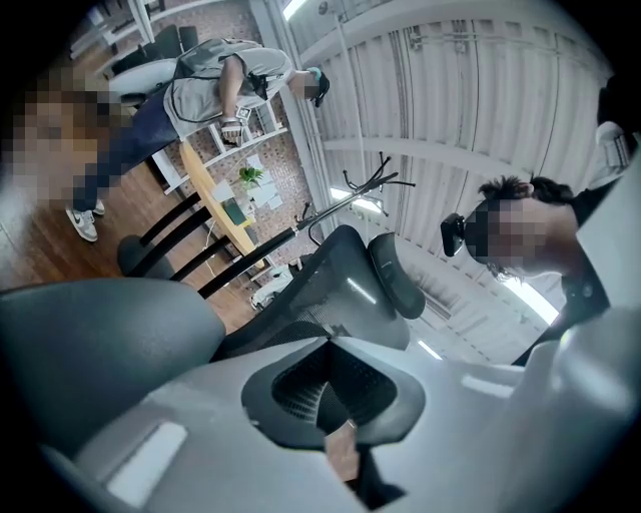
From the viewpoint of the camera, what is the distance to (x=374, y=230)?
289.6cm

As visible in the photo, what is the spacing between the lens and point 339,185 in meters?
2.96

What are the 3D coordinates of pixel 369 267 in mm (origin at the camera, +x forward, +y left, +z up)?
(446, -136, -25)

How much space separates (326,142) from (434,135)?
1.75 metres

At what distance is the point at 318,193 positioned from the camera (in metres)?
3.18

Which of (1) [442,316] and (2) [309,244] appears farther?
(2) [309,244]

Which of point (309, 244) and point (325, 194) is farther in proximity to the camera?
point (309, 244)

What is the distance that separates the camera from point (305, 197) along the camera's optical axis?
315.0 cm

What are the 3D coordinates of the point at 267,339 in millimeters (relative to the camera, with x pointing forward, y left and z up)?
(274, 113, -162)

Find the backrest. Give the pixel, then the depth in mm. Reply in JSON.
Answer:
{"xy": [336, 270], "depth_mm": 379}

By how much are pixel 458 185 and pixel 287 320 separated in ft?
7.03

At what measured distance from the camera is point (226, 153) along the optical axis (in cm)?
162.5

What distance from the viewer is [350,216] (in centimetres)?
310.4

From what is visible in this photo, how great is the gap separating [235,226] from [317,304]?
75.6 centimetres

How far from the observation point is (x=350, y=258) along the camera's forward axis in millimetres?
408

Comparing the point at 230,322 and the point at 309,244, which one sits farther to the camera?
the point at 309,244

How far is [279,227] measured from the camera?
314.0 cm

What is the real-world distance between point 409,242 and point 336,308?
2565 millimetres
